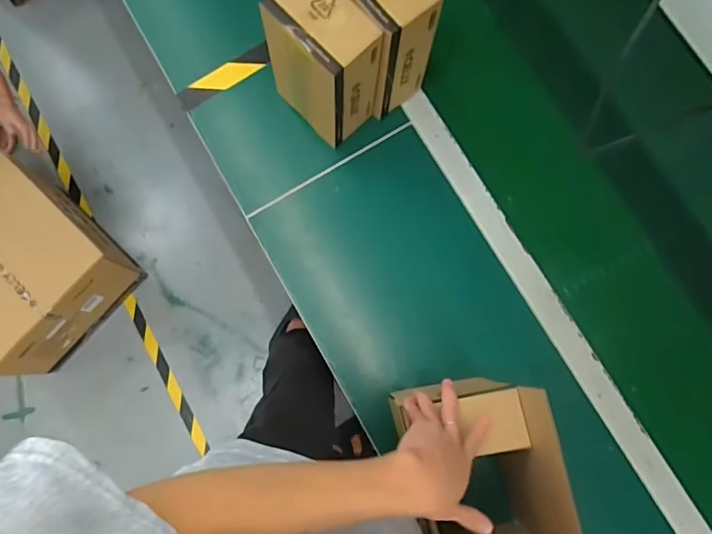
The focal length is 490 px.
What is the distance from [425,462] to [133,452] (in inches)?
50.16

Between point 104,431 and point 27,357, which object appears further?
point 104,431

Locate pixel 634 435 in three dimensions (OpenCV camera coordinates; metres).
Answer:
(0.384, 0.241, 0.737)

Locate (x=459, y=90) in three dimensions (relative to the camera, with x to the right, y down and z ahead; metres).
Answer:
(0.161, -0.286, 0.864)

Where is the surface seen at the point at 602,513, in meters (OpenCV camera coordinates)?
(0.348, 0.358, 0.736)

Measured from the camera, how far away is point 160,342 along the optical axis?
4.844ft

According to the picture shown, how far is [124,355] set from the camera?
4.751 feet

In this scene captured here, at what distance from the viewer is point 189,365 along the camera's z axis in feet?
4.791

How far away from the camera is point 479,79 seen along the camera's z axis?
0.834 m

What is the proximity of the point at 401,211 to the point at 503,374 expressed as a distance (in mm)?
316

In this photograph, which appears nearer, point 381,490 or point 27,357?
point 381,490

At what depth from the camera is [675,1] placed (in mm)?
396

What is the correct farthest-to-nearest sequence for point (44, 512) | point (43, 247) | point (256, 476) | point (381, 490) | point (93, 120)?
point (93, 120)
point (43, 247)
point (381, 490)
point (256, 476)
point (44, 512)

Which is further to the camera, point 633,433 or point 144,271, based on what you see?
point 144,271

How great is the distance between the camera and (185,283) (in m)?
1.583

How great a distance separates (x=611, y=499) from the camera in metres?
0.735

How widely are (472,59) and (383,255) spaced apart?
340 millimetres

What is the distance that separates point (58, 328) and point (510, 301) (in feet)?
3.759

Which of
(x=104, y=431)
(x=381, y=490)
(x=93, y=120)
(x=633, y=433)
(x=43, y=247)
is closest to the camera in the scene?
(x=381, y=490)

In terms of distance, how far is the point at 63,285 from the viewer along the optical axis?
3.808ft

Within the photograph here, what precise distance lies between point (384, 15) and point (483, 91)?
0.272m

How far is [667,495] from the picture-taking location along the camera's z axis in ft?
2.374

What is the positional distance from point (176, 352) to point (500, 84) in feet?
3.825
